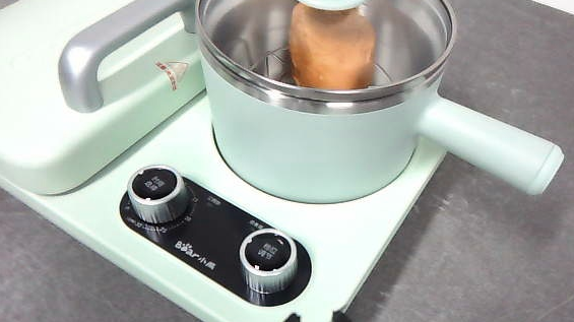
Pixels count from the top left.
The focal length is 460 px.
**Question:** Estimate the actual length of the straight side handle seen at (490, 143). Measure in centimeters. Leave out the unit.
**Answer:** 8.1

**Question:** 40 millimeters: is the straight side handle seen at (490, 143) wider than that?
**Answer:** No.

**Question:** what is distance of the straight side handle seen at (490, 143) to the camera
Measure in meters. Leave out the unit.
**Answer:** 0.265

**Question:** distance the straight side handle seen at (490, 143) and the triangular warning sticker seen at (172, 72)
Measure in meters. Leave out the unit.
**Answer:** 0.222

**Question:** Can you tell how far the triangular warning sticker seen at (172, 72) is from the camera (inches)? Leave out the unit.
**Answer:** 13.0

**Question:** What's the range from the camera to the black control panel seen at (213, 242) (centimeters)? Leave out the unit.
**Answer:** 28.2

